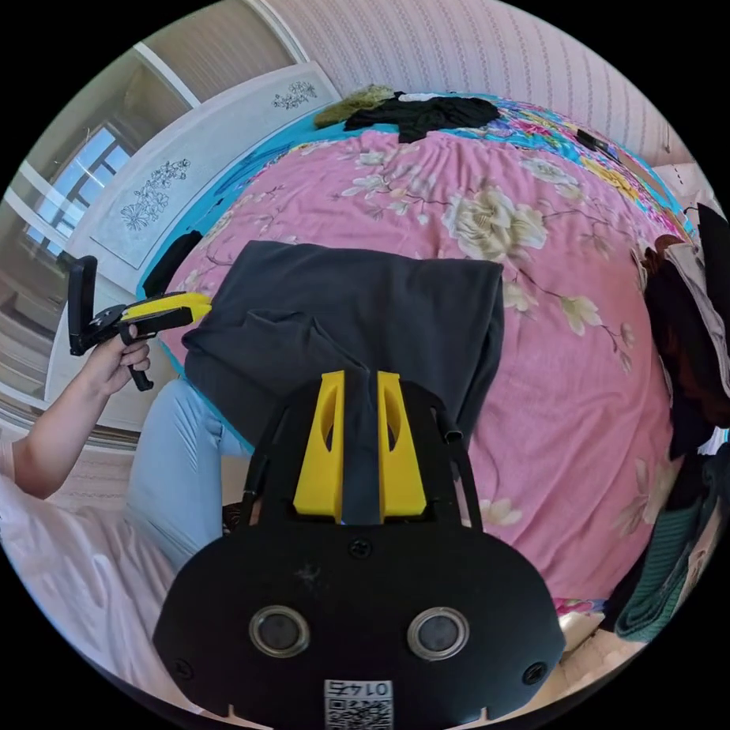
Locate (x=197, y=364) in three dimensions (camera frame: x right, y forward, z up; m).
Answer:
(-0.278, 0.307, 0.004)

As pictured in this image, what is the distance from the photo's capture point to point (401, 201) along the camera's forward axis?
0.991ft

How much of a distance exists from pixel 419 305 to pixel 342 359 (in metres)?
0.10

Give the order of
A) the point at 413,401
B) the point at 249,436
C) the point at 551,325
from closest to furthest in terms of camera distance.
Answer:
1. the point at 413,401
2. the point at 551,325
3. the point at 249,436

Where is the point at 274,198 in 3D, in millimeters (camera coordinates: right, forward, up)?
(-210, 411, 392)

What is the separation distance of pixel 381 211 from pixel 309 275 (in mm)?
162

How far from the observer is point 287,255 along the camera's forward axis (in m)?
0.29

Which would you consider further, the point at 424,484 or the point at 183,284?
the point at 183,284

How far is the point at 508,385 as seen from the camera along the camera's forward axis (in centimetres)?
17.2

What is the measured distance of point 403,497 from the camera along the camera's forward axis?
5.9 cm

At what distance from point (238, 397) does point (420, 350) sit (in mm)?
239

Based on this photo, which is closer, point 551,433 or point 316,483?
point 316,483

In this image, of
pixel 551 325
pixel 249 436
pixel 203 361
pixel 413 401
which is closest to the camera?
pixel 413 401

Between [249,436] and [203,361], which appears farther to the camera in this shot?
[203,361]

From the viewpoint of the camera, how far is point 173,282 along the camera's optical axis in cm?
44.9

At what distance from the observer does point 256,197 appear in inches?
17.81

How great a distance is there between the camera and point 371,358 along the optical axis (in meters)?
0.22

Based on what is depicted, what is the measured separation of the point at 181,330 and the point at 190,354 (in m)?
0.10

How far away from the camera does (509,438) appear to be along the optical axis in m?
0.16

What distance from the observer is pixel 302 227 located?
337mm

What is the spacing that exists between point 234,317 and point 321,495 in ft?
1.04

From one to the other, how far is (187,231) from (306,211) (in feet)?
2.18

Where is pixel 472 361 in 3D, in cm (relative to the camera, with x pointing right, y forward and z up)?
(9.3, 18.0, 0.4)
